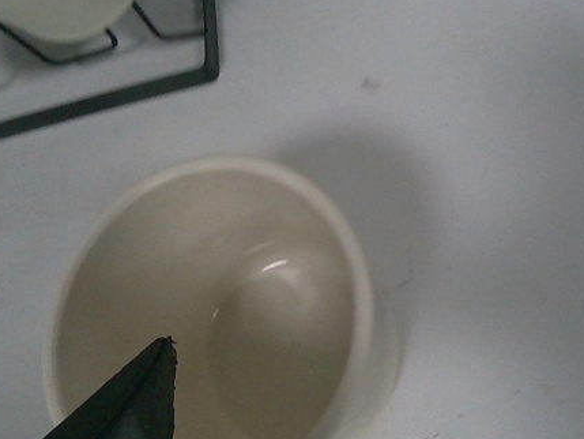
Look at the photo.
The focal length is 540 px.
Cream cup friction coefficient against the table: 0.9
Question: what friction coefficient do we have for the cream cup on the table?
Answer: 0.9

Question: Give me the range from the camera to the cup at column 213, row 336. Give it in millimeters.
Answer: The camera is 234 mm from the cup at column 213, row 336.

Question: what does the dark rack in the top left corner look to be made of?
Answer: It looks like dark-coated metal wire or bar.

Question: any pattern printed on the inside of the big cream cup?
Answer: No, the inside looks plain, with just some shiny reflections.

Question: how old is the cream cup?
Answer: Can't tell the cup's age from a photo.

